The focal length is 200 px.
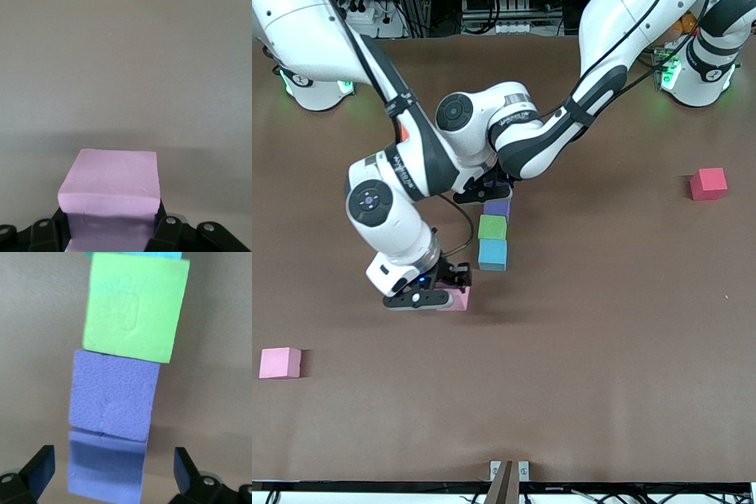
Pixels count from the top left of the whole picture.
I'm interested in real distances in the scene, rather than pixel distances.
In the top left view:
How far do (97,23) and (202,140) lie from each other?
20.9 centimetres

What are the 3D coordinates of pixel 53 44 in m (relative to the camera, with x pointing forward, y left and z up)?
(0.292, 0.104, 0.118)

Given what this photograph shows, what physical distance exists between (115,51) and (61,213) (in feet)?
0.709

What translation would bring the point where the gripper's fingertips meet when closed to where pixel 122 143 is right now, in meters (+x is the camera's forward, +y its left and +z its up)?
(0.112, -0.004, 0.037)

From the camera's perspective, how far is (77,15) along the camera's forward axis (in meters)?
0.284

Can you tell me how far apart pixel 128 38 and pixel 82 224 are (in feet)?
0.762

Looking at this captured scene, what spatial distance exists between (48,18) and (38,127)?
15.9cm

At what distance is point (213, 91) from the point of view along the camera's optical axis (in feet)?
0.824

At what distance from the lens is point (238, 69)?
0.244m

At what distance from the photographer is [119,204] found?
0.115 m

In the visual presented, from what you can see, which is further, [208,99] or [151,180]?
[208,99]

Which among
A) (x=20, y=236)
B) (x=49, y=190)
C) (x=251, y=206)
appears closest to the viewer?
(x=20, y=236)

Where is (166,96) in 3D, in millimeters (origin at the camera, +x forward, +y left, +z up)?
(263, -52, 38)

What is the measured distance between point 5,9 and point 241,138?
0.381 m

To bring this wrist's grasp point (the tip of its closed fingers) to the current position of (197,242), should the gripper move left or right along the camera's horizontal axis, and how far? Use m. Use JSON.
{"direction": "right", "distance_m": 0.046}

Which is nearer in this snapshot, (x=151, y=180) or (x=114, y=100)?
(x=151, y=180)

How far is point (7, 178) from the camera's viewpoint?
0.314m

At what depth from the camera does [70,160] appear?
11.48 inches

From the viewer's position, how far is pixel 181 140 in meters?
0.260

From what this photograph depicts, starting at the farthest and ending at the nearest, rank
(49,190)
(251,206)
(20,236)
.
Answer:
(49,190)
(251,206)
(20,236)

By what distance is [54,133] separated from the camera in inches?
11.63

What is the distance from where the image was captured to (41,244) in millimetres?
90

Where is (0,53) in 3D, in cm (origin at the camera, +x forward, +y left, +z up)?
(31.0, 19.2, 11.1)

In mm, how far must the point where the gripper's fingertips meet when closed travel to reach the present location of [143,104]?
141

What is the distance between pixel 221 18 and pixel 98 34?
0.521ft

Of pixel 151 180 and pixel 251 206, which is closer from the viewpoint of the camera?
pixel 151 180

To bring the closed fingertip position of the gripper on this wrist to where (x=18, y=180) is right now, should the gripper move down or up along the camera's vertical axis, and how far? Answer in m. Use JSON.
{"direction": "down", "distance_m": 0.024}
